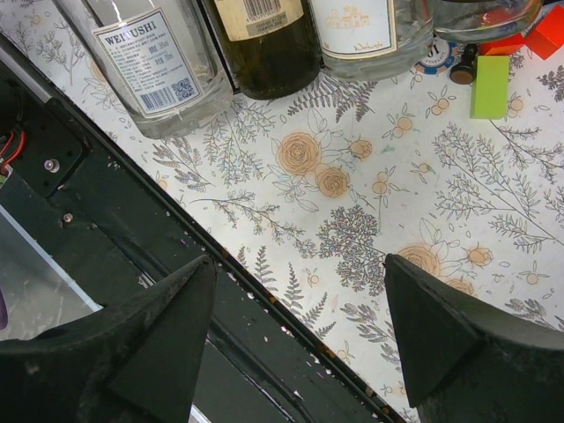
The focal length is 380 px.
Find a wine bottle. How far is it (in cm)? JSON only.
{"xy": [263, 26], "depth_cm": 26.8}
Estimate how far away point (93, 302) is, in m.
0.383
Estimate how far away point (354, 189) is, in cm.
34.6
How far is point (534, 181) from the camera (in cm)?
32.4
